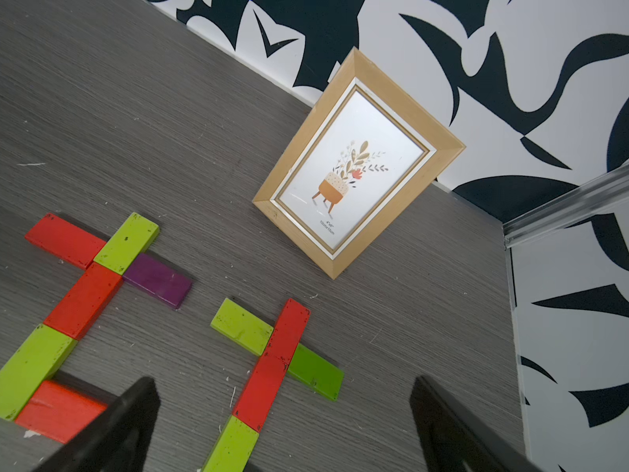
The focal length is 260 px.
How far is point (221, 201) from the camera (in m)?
0.34
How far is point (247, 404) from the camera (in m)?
0.24
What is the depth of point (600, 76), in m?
0.35
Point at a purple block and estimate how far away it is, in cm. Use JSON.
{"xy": [147, 274], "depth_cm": 26.1}
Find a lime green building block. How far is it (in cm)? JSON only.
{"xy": [234, 446], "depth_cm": 22.8}
